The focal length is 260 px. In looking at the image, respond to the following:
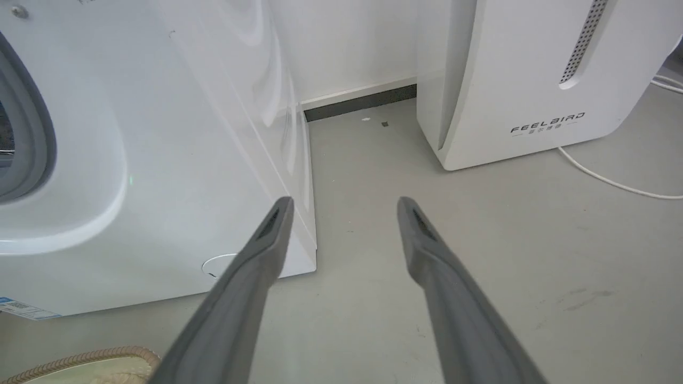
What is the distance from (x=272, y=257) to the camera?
0.272 feet

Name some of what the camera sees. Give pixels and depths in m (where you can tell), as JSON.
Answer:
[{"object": "white slanted appliance", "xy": [533, 69], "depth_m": 0.389}, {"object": "white cord", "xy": [608, 183]}, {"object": "grey door gasket", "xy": [32, 133]}]

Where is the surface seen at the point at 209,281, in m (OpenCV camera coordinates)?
(-0.221, 0.157, 0.442)

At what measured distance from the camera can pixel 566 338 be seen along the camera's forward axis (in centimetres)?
35.3

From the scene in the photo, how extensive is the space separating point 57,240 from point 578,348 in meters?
0.717

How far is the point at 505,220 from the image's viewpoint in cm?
48.6

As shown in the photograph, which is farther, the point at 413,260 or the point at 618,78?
the point at 618,78

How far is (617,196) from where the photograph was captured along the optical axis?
46.4 centimetres

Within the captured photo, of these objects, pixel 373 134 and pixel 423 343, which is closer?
pixel 423 343

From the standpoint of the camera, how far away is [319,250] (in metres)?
0.521

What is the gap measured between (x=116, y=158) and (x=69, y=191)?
93mm

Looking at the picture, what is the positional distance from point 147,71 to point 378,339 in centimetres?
43.3

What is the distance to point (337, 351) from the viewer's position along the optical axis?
1.316 ft

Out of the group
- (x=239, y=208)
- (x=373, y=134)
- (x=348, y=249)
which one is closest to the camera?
(x=239, y=208)

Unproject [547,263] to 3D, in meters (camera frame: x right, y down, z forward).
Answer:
(0.344, 0.124, 0.423)

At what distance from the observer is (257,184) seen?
285 millimetres

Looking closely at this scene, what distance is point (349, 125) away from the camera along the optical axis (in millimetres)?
788

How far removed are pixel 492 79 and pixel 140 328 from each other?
0.753 metres
